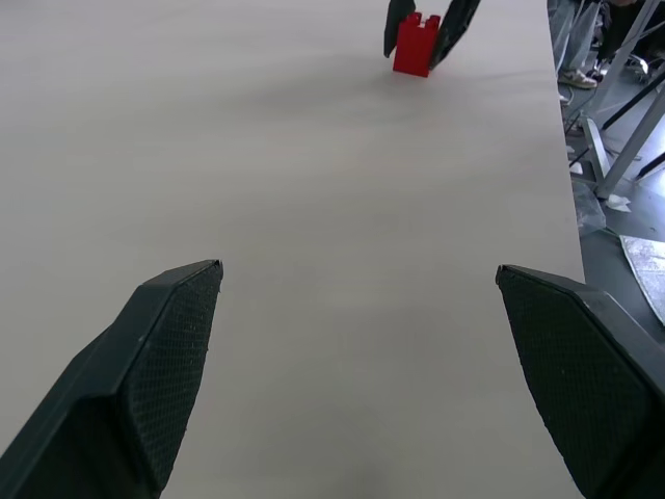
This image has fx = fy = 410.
[request] How far do you reckon pixel [597, 367] is from the red cube at [416, 47]? I need it in centimeters.
[reply] 31.0 cm
[request] Depth estimate for pixel [187, 351], please. I need it in centimeters.
[reply] 7.8 cm
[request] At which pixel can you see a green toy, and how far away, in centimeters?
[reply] not in the image
[request] Give me the depth of pixel [114, 383]. I need it in centimeters.
[reply] 5.6 cm
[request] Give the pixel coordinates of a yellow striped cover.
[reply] no yellow striped cover in this image
